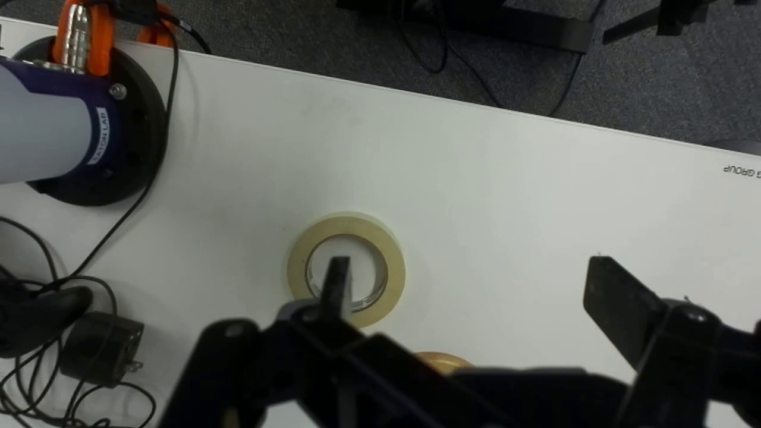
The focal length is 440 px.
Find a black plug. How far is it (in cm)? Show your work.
Location: (104, 369)
Endpoints: (94, 383), (113, 316)
Size in the image = √((113 - 94)² + (383 - 316)²) = 70 px
Real size ≈ 6.6 cm
Depth = focal length × real size / size in the image = 440 × 6.6 / 70 = 41.5 cm
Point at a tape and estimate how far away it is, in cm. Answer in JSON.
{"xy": [355, 224], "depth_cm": 42.7}
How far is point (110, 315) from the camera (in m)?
0.454
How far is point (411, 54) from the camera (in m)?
1.062
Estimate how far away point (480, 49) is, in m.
1.057
